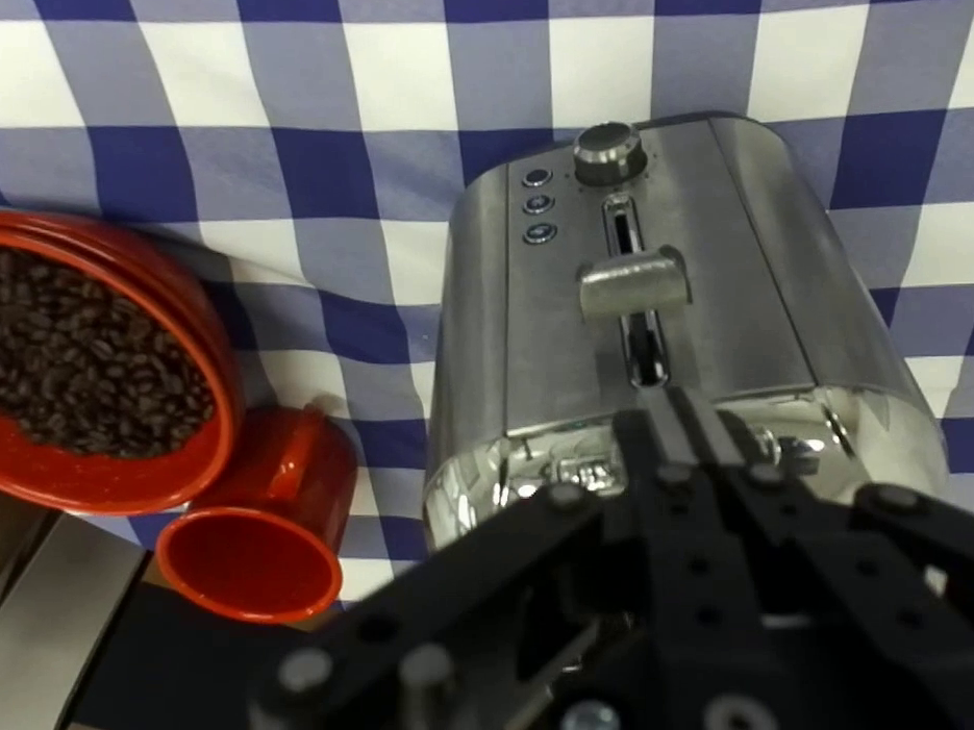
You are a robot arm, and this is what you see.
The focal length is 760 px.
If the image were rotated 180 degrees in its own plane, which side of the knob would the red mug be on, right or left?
right
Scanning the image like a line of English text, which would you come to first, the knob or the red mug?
the red mug
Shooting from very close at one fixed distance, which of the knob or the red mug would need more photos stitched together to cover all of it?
the red mug
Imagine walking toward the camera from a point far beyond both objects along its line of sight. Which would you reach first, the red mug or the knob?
the red mug
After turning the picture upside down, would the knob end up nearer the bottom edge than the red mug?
yes
